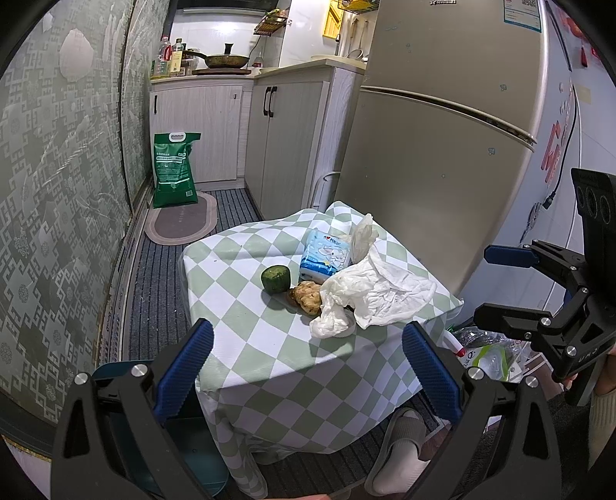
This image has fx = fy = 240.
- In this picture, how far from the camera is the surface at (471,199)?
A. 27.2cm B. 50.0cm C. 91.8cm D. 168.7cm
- A.
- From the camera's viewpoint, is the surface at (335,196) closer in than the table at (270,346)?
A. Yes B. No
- B.
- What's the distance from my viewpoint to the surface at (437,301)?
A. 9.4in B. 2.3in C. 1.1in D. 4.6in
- A.
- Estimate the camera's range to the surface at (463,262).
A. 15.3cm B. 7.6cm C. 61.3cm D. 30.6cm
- D.
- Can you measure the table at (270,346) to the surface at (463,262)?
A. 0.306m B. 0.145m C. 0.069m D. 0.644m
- A.
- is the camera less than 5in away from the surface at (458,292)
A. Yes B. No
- B.
